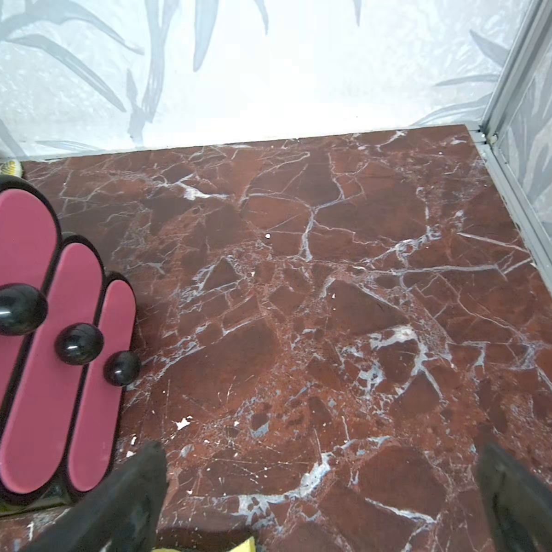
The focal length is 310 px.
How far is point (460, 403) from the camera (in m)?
0.300
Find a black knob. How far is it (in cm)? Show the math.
Pixel: (14, 307)
Edge pixels: (13, 284), (13, 335)
Size in the image = 335 - 284 = 51 px
True size ≈ 2.9 cm
Depth = focal length × true size / size in the image = 310 × 2.9 / 51 = 17.6 cm
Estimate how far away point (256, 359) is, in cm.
32.8
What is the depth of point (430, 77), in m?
0.486
